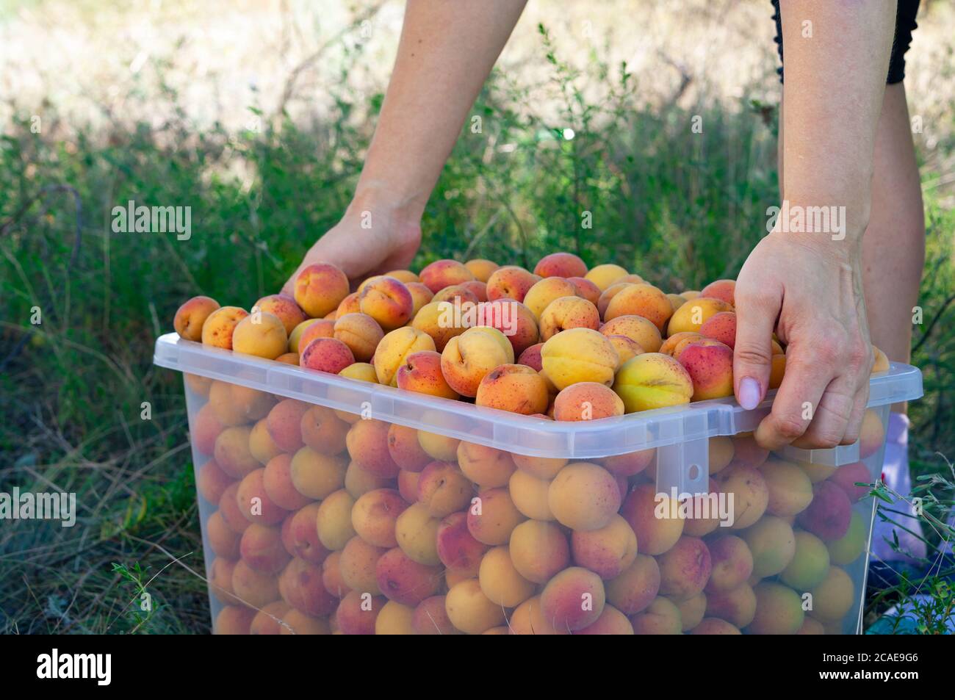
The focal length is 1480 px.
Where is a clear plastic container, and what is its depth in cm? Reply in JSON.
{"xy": [515, 511], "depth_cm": 92.5}
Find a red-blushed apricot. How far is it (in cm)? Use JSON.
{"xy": [513, 390], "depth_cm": 94.3}
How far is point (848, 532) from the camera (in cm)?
102.1
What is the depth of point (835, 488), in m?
1.01
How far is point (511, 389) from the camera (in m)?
0.94
